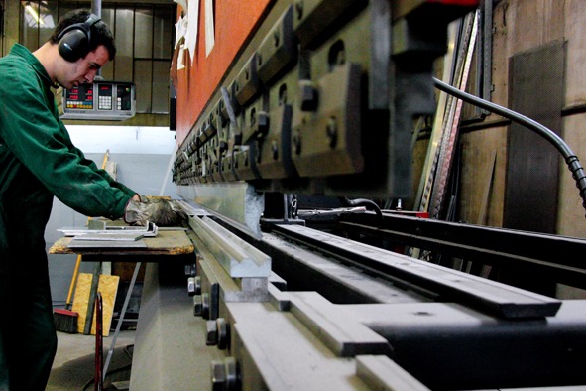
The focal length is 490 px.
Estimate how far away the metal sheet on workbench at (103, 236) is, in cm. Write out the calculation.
Edges: (72, 237), (143, 237)
True span ≈ 26.3 cm
Span in the image = 143 - 72 = 71 px
Distance from the camera = focal length · true span / span in the image = 490 · 26.3 / 71 = 181.5 cm
